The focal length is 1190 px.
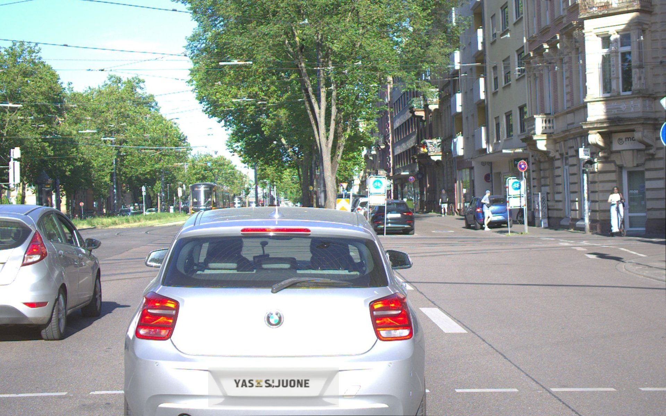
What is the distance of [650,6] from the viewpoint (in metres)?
40.5

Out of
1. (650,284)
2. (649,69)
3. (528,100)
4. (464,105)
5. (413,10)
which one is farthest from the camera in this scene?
(464,105)

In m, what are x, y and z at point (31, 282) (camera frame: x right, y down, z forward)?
(-2.92, 0.76, 11.61)

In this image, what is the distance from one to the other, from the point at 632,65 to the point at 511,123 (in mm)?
21925

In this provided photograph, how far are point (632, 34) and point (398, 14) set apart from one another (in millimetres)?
15903

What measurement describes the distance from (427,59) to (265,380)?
51.2m

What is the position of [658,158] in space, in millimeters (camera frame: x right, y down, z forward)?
(11472, -1559, 41540)

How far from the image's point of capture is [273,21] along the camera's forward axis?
60.7m

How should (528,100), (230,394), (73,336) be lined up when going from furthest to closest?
(528,100) > (73,336) > (230,394)

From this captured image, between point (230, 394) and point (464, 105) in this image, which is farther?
point (464, 105)

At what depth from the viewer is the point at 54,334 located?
12.0 m

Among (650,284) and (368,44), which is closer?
(650,284)

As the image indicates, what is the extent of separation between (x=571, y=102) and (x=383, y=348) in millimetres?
44451

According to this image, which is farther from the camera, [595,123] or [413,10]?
[413,10]

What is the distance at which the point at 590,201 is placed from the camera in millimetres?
46104

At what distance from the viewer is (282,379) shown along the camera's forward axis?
6503 millimetres

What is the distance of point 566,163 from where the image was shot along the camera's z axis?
5005 cm

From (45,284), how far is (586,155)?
3336 centimetres

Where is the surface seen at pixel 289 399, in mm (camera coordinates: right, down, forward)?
(-216, 1019, 6229)

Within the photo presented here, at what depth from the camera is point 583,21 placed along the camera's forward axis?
44.0 m

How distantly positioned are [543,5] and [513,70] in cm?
831

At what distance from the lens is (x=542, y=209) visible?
5590 cm

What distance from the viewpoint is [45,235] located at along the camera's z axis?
40.0 ft
